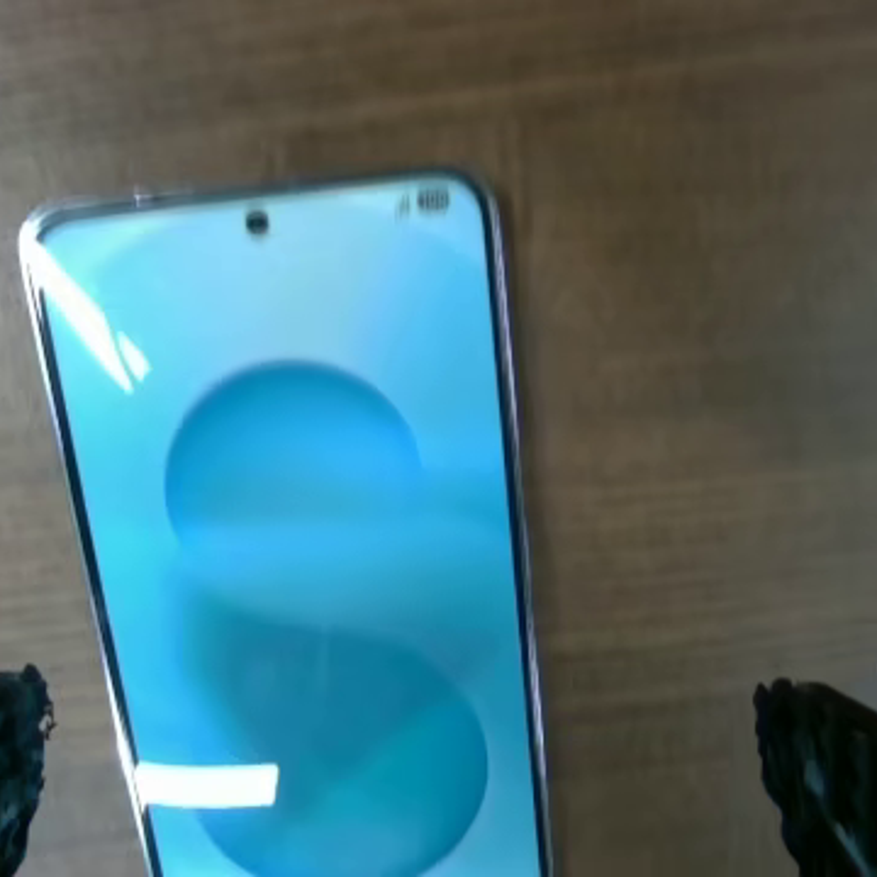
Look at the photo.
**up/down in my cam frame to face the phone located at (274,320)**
Up

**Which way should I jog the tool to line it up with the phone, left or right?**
Left

